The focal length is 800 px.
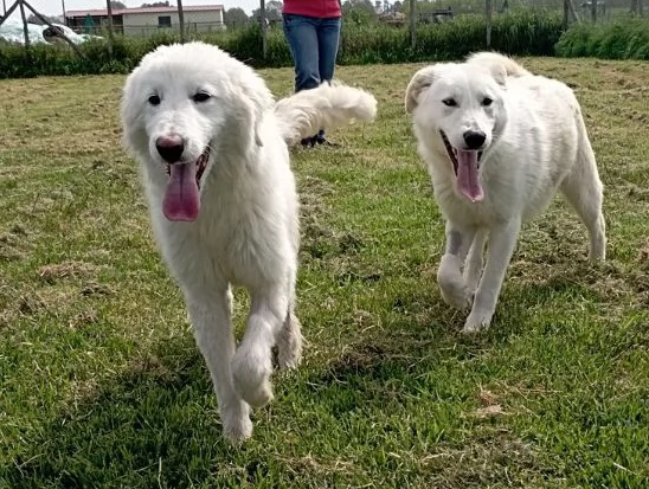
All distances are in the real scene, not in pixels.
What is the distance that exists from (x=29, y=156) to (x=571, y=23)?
15.6 metres

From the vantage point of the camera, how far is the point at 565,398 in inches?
119

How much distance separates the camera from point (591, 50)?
707 inches

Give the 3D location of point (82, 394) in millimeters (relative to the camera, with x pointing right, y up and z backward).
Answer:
(-1028, -639, -3406)

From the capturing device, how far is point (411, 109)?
4.17m

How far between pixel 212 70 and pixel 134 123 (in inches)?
13.5

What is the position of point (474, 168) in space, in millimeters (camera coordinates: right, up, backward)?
(708, 358, -3764)

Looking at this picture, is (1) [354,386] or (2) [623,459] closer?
(2) [623,459]

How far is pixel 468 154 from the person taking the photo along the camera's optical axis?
3.73 metres

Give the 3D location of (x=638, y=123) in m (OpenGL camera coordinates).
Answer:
(3.61, 1.39, -9.11)

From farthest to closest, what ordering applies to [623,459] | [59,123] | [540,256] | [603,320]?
[59,123] → [540,256] → [603,320] → [623,459]

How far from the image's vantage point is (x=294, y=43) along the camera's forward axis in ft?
26.7

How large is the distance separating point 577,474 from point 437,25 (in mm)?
18990

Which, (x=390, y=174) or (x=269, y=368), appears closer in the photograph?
(x=269, y=368)

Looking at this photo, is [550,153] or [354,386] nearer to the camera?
[354,386]

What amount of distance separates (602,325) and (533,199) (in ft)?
2.78

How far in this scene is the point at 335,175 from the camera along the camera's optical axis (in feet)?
23.6

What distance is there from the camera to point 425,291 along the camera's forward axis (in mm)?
4361

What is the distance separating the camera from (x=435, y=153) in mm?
4035

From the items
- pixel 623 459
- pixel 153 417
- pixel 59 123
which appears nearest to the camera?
pixel 623 459

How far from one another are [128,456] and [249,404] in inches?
18.2

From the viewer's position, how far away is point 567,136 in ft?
14.8

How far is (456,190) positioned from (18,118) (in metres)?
9.83
